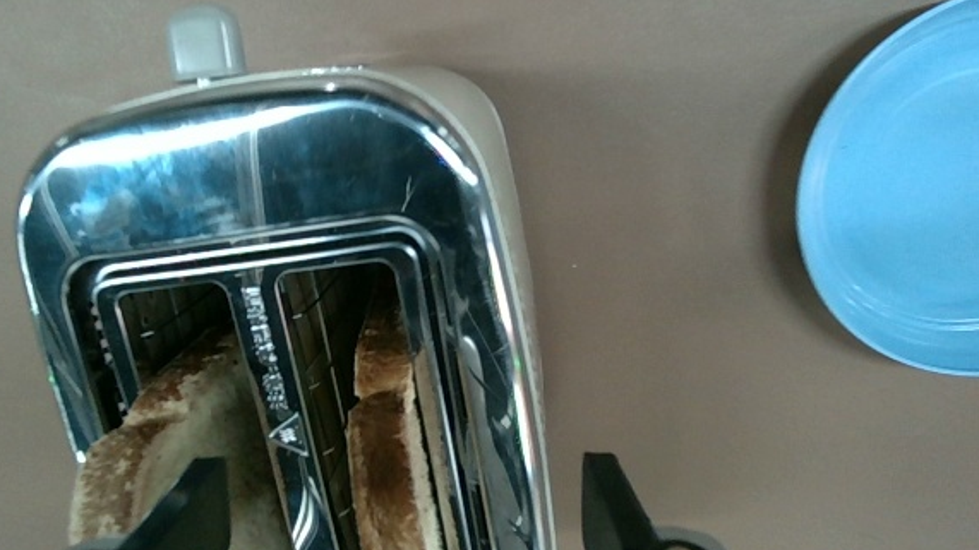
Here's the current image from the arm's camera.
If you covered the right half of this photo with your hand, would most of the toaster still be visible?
Yes
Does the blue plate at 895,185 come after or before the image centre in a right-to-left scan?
Before
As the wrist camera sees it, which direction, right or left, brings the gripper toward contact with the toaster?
Left
